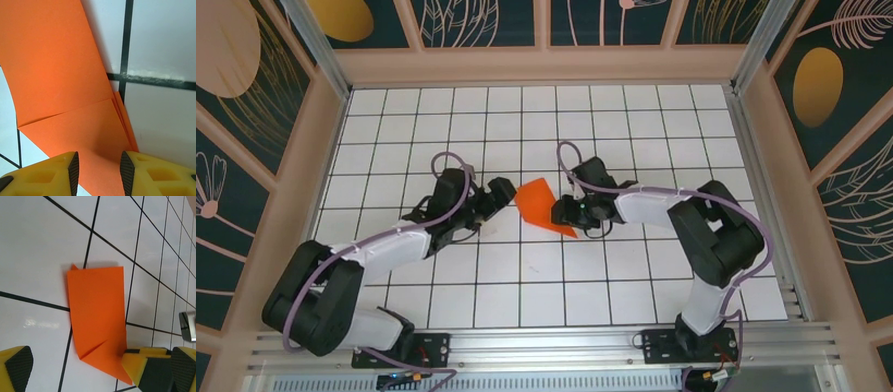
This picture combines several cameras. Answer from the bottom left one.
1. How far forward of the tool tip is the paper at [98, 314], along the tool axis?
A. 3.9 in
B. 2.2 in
A. 3.9 in
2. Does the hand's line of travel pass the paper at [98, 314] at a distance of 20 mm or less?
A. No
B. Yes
A. No
